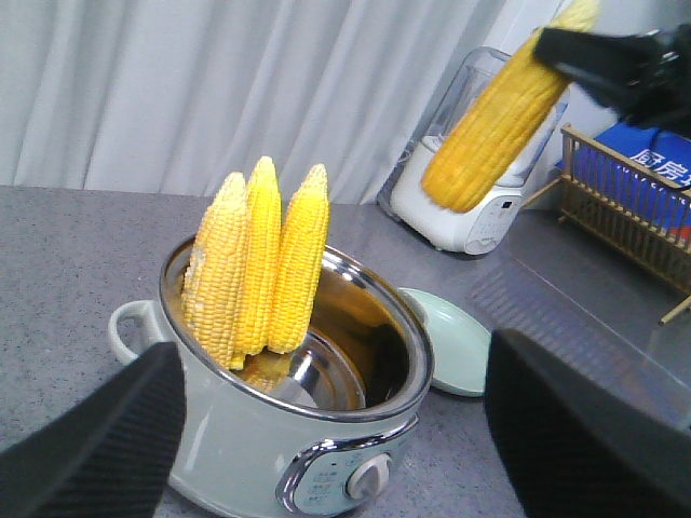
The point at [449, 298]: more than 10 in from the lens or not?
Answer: yep
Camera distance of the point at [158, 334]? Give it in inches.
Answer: About 14.9 in.
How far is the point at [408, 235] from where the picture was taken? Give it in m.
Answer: That's 1.053 m.
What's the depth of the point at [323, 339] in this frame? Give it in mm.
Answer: 555 mm or so.
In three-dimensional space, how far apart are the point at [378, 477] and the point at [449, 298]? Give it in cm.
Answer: approx 53.5 cm
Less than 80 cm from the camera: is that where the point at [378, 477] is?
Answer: yep
